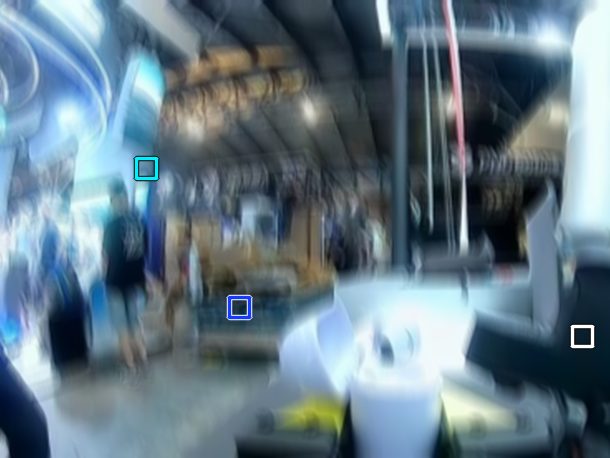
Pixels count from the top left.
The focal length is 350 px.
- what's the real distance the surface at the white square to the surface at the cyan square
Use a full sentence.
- The distance separating the surface at the white square and the surface at the cyan square is roughly 3.98m.
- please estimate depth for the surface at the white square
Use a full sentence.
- In this image, the depth of the surface at the white square is roughly 0.12m.
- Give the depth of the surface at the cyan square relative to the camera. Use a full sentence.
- The depth of the surface at the cyan square is 3.54m.
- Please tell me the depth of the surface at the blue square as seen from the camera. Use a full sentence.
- The scene depth at the surface at the blue square is 3.13m.
